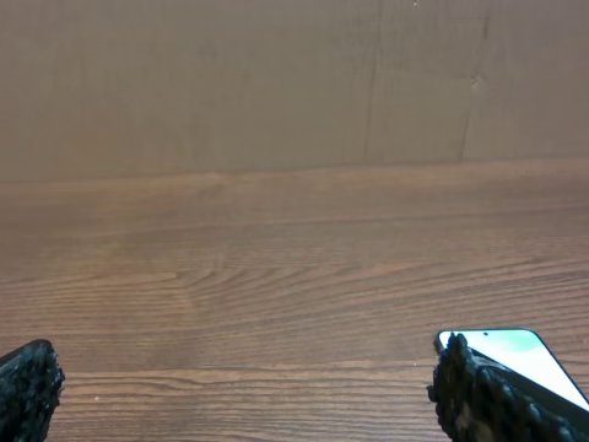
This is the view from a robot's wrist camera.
How much more must the gripper move forward for its fingers to be level with the phone?
Answer:
Approximately 0.149 meters.
right of the claw: the phone? (yes/no)
Answer:
Yes.
